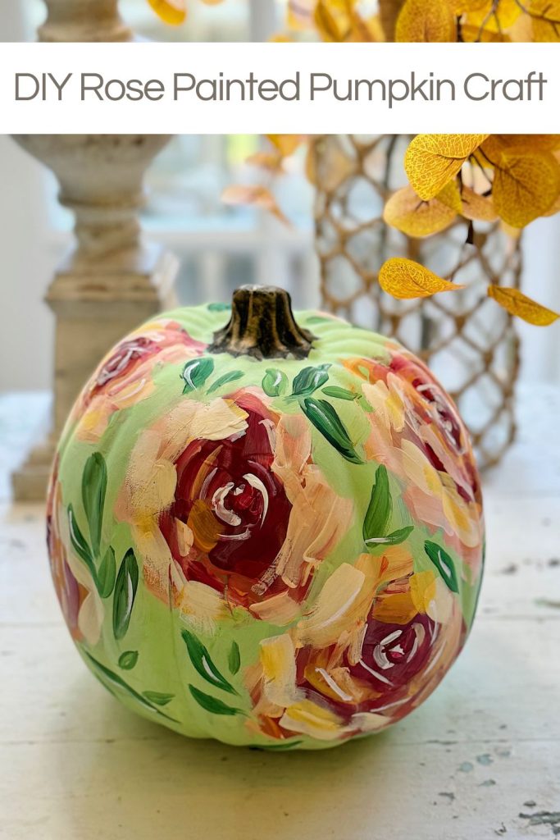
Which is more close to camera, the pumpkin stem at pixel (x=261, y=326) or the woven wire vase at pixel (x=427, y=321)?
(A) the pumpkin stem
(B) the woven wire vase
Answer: A
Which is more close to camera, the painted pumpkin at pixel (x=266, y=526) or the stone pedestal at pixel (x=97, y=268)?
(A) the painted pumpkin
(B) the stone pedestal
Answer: A
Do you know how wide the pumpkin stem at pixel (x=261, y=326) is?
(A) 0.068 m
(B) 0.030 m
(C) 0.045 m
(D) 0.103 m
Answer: C
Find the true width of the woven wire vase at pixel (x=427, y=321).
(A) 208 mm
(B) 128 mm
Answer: B
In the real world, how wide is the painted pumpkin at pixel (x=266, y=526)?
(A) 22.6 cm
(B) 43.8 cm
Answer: A
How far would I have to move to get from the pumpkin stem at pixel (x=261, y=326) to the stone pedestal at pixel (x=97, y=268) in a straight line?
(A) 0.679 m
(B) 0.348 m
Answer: B
